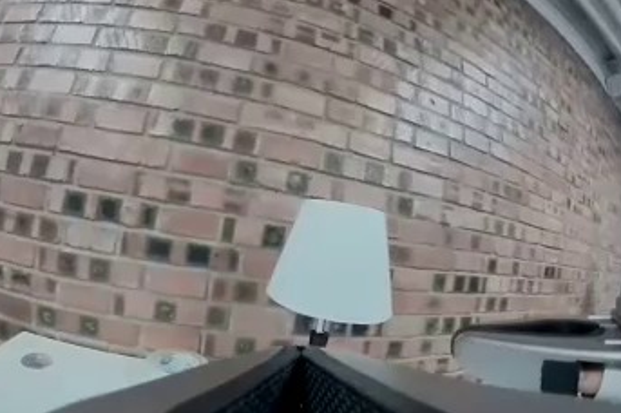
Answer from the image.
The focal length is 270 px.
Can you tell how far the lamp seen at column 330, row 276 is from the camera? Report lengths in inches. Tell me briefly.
The lamp seen at column 330, row 276 lies at roughly 14.6 inches from the camera.
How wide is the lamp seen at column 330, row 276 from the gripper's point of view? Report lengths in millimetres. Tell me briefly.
The lamp seen at column 330, row 276 is roughly 177 millimetres across.
